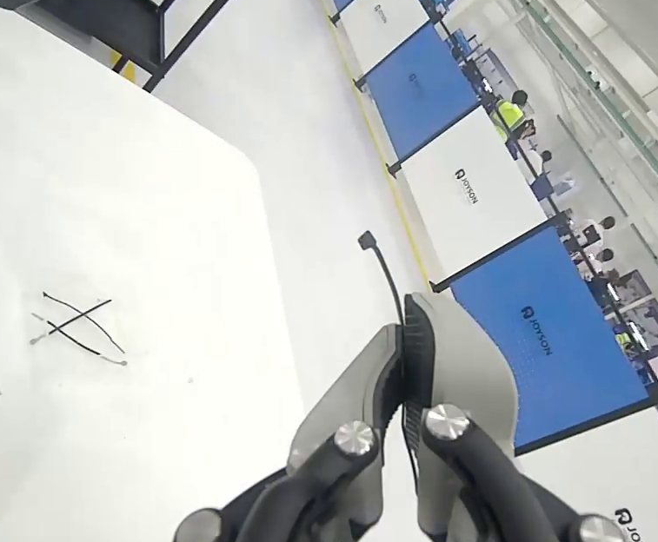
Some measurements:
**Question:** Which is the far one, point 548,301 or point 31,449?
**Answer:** point 548,301

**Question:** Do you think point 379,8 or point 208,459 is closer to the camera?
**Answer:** point 208,459

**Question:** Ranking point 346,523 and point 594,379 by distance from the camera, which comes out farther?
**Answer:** point 594,379

